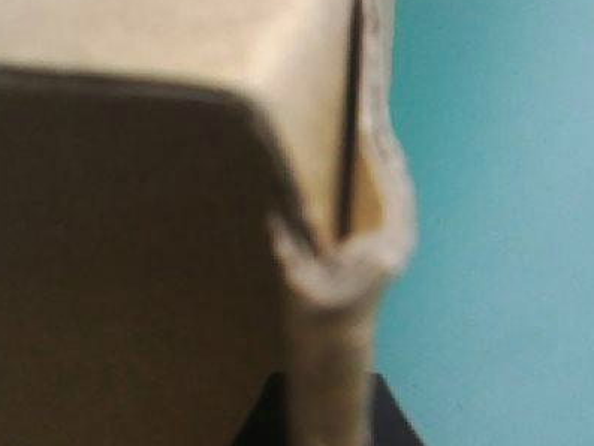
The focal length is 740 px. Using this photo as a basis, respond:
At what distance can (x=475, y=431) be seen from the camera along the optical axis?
9.28 inches

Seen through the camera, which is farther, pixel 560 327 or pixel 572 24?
pixel 572 24

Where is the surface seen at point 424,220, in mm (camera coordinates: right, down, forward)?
(50, -1, 289)

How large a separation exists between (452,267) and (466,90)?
0.316 feet

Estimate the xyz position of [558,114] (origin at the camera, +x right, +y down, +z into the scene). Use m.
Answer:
(0.112, -0.047, 0.316)

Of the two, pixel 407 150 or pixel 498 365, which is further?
pixel 407 150

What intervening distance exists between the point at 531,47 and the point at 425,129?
0.238ft

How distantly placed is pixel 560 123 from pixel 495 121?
0.087 feet

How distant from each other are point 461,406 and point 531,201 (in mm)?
92

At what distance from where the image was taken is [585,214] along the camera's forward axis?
282 mm

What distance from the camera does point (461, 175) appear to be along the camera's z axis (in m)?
0.301

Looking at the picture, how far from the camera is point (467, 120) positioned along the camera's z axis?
320 mm

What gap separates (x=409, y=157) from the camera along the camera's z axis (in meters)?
0.310

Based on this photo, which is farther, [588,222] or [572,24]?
[572,24]

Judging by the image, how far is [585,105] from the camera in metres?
0.318

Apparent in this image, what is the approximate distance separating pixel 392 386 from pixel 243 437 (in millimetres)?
160

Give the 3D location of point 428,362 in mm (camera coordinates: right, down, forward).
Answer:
(45, 48, 252)

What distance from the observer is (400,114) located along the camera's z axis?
0.327 meters

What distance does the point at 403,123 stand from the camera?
323mm

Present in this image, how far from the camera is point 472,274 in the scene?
0.891ft

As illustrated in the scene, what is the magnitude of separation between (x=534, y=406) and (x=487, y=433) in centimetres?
1.9
